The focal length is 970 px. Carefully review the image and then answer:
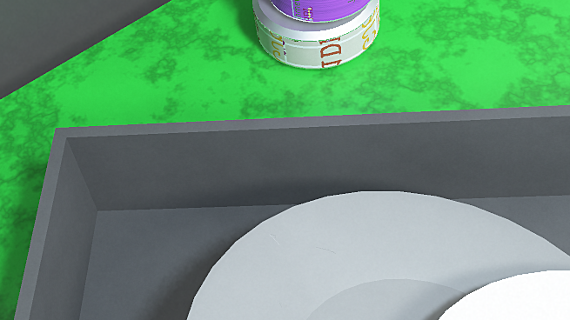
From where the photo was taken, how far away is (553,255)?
1.660 feet

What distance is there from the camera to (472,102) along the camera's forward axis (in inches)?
24.39

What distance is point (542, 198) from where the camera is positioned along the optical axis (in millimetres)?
566

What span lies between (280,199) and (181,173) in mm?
62

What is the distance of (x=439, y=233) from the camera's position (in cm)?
50.9

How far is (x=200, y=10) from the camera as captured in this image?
0.696m

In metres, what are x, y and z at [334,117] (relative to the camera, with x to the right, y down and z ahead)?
(0.027, -0.023, 0.524)

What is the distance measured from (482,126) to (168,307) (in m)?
0.200

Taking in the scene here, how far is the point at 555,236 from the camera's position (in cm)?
55.0

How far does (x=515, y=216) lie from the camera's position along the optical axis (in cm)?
56.0

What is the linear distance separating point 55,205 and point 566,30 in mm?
357

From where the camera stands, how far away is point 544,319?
47.2cm

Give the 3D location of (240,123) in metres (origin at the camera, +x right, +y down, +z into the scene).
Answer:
(-0.024, -0.020, 0.528)

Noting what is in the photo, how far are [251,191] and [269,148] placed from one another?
0.142ft

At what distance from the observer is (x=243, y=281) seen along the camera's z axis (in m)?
0.465

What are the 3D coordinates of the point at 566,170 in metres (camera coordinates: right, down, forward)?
(0.158, 0.006, 0.547)
